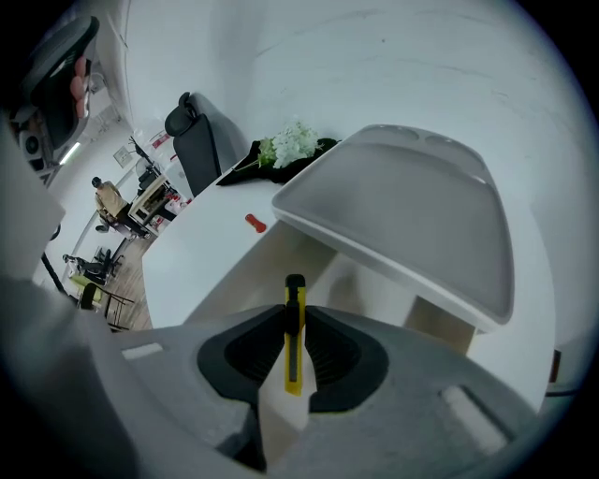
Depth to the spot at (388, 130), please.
It's about 164 mm away.
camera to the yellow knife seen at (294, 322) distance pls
89 mm from the camera.
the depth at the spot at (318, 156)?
I'd say 299 mm.
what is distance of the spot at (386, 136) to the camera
Maybe 156 mm.
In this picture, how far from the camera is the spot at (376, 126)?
It's about 182 mm away.
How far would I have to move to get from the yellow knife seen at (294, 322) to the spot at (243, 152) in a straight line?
Somewhere around 723 mm.
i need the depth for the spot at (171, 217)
807 mm or so.
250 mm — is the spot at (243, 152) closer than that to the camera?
Nope
